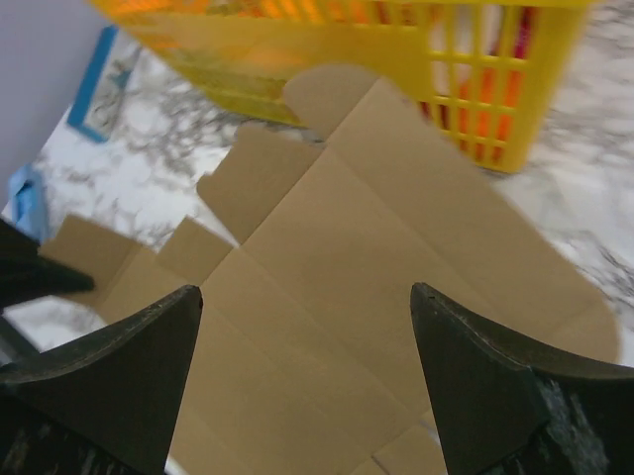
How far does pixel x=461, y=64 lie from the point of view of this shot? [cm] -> 23.6cm.
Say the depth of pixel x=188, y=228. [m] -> Close to 0.273m.
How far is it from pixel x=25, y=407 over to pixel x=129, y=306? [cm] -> Around 26.4cm.
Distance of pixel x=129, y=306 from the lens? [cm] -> 30.3cm.
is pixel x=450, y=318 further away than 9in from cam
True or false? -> False
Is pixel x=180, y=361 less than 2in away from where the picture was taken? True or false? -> False
